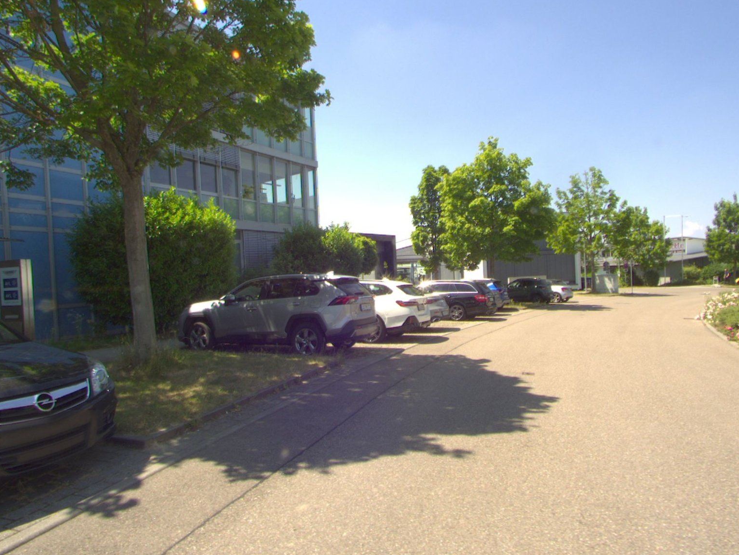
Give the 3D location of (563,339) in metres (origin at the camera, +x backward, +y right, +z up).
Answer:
(-12.48, 5.01, -1.56)

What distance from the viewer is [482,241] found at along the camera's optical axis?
81.5ft

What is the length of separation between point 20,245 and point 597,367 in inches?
594

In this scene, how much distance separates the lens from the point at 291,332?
374 inches

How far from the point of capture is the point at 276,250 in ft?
70.8

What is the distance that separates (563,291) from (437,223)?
860cm

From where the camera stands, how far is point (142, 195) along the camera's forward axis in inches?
292

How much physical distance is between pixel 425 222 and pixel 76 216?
21946 mm

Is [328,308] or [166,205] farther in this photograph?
[166,205]

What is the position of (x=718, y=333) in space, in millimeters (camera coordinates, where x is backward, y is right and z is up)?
(-13638, 9769, -1518)

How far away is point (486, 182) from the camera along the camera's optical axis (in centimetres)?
2743

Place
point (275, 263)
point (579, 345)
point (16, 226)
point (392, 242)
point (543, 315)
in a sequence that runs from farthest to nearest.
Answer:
point (392, 242) > point (543, 315) > point (275, 263) > point (16, 226) > point (579, 345)

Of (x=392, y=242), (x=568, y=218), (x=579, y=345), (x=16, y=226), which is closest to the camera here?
(x=579, y=345)

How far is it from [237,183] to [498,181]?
42.5 ft

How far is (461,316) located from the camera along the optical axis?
58.3 feet

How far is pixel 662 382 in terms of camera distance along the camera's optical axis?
7.32 metres

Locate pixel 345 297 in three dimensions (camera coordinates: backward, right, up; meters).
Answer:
(-9.19, -0.46, -0.36)

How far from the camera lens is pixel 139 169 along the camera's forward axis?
7266 millimetres

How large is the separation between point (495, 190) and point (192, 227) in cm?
1579

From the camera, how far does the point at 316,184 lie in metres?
26.6

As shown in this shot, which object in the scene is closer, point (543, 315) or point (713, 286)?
point (543, 315)

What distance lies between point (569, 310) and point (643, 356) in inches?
567

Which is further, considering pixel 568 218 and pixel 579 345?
pixel 568 218
